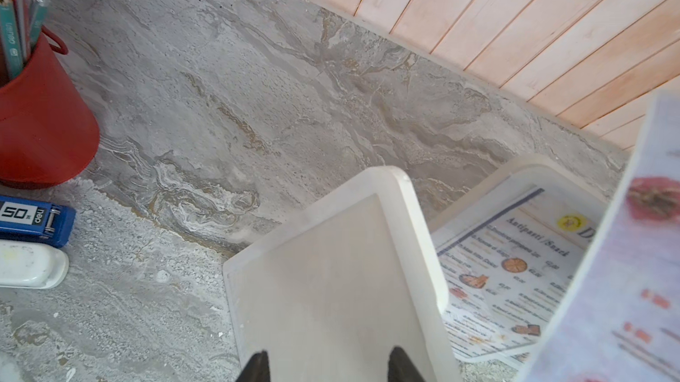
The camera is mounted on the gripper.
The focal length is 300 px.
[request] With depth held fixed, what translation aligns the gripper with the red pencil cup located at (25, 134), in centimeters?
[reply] left 20, up 3
